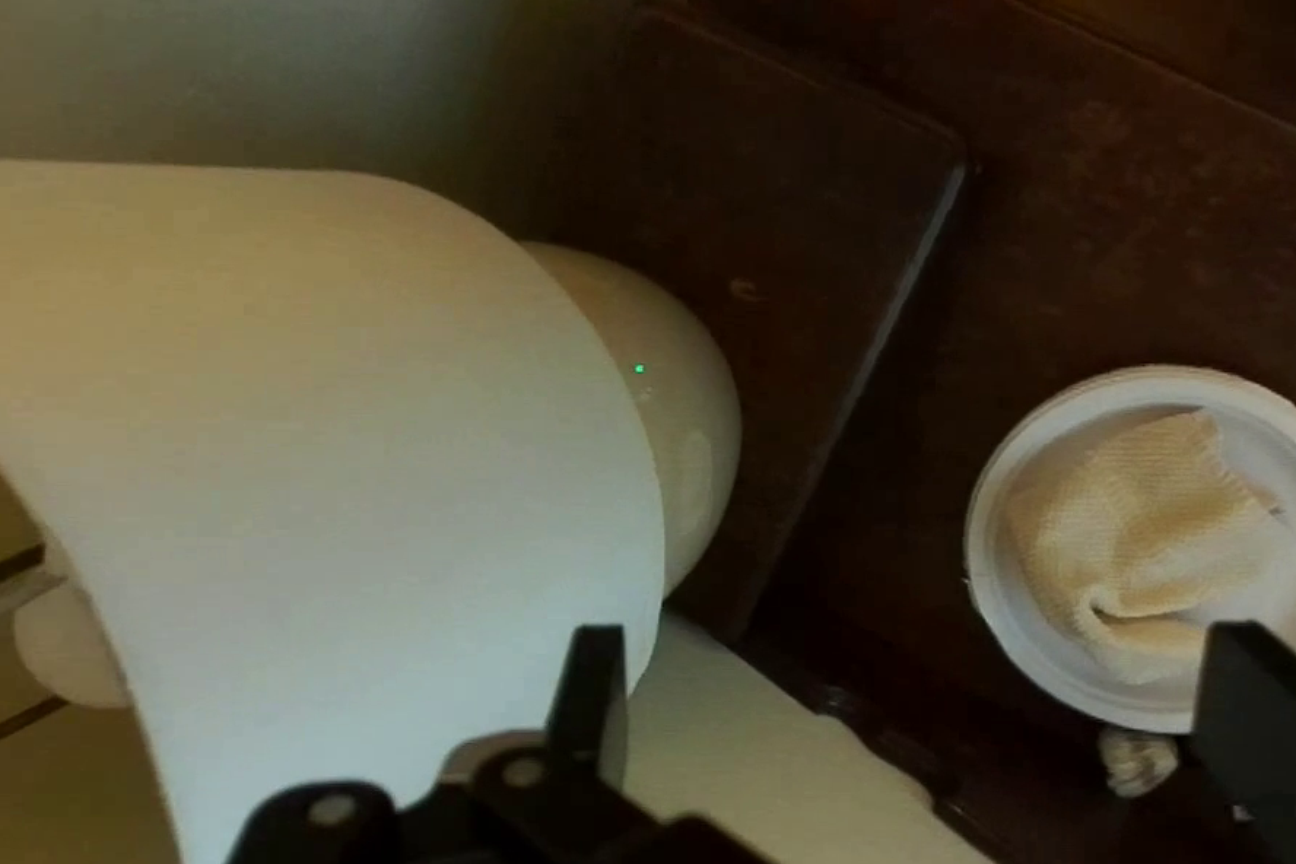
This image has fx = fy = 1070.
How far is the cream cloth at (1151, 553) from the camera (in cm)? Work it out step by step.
Physical size ≈ 15.7 cm
Edge pixels: (1044, 613), (1263, 492)
Apparent size = √((1263 - 1044)² + (613 - 492)²) = 250 px
Distance = focal length · physical size / apparent size = 1070 · 15.7 / 250 = 67.2 cm
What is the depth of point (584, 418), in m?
0.380
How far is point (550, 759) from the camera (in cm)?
11.7
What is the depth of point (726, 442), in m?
0.658
